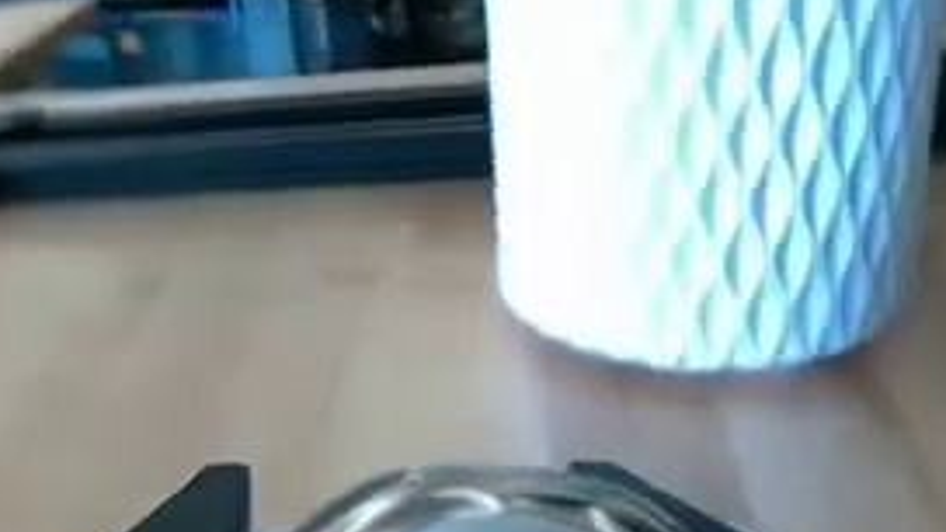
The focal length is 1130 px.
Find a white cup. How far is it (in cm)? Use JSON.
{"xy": [714, 39], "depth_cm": 26.6}
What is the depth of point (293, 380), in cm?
33.4
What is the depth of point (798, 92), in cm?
26.8
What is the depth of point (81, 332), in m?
0.382
